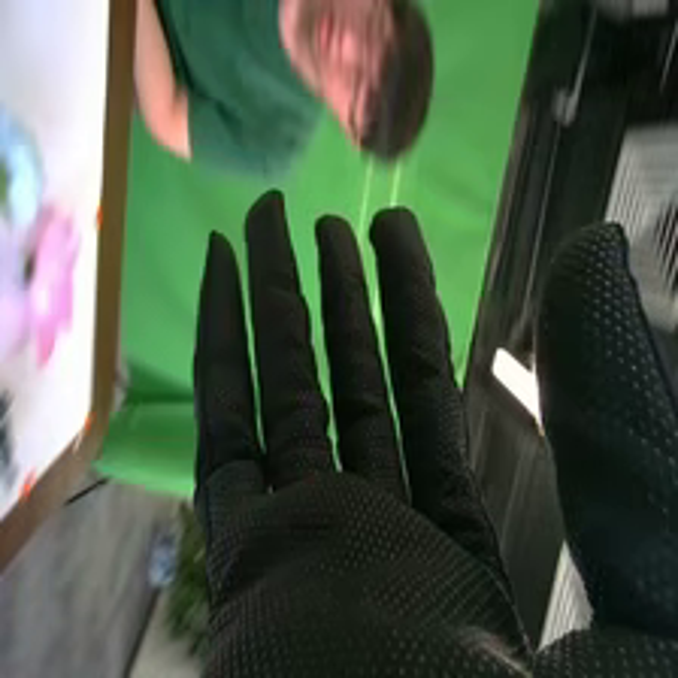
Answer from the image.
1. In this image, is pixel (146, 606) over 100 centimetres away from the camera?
Yes.
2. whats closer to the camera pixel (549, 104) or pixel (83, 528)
Pixel (83, 528).
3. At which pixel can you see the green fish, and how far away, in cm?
There isn't a green fish in this view.
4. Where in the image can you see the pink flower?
(55, 279)
